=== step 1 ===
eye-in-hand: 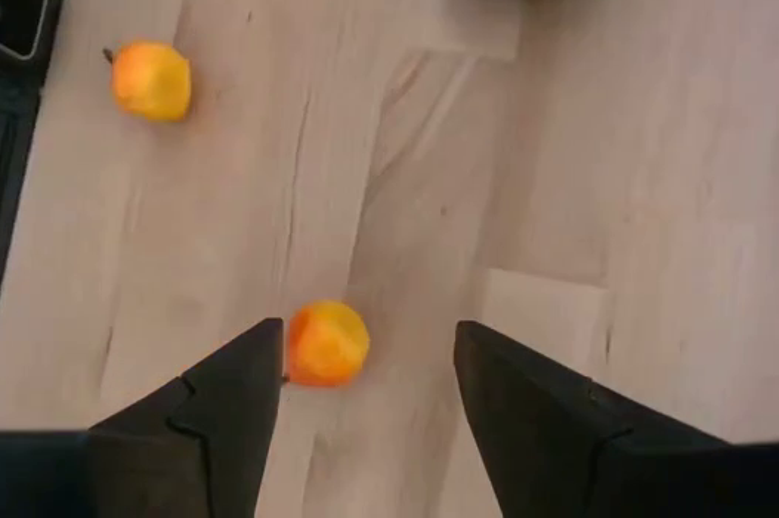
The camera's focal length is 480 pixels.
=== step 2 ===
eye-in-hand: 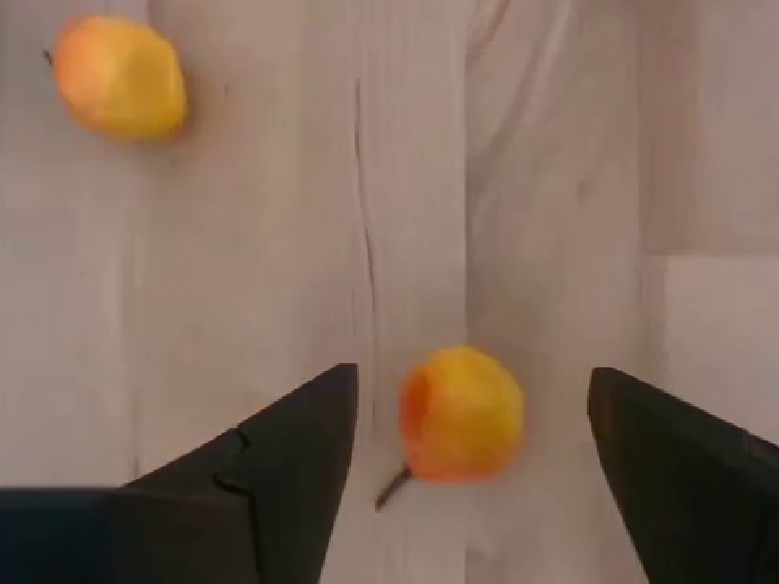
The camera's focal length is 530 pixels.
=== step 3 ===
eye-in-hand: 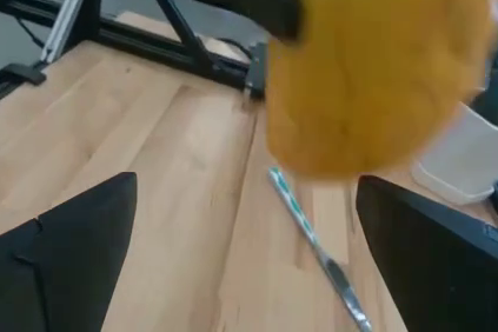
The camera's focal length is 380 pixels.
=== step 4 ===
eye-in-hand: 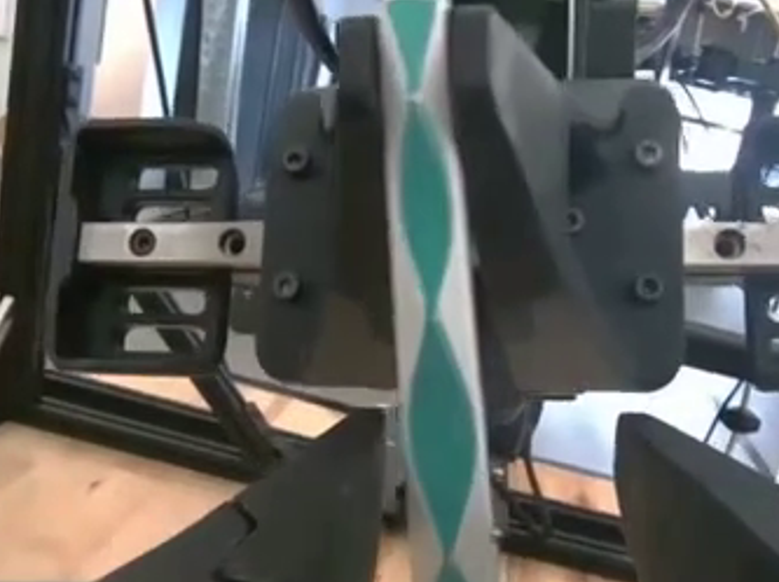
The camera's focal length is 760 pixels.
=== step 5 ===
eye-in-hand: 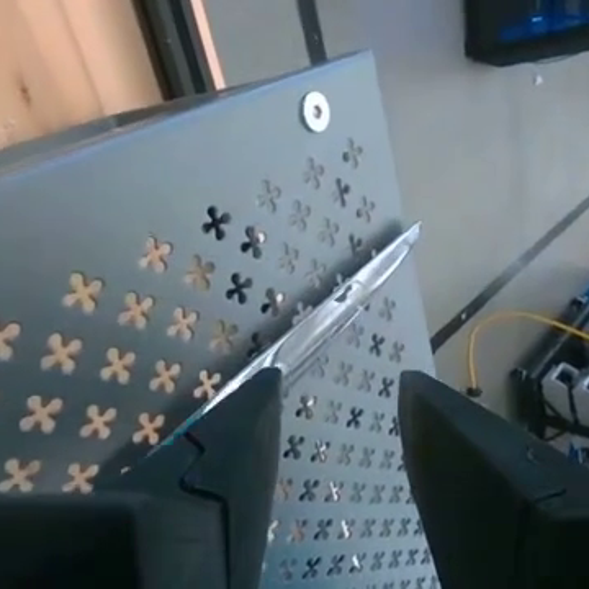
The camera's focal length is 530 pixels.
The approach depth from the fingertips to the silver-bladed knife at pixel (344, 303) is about 37 mm.
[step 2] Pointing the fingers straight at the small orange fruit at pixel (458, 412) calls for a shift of 5 mm to the left and 7 mm down.
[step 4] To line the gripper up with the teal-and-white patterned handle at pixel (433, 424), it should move 12 mm to the left and 9 mm up.
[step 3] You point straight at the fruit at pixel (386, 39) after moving 27 mm to the right and 43 mm up.
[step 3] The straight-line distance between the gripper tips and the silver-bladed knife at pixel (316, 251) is 351 mm.
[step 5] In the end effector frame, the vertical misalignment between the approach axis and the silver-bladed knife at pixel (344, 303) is 4 mm up.
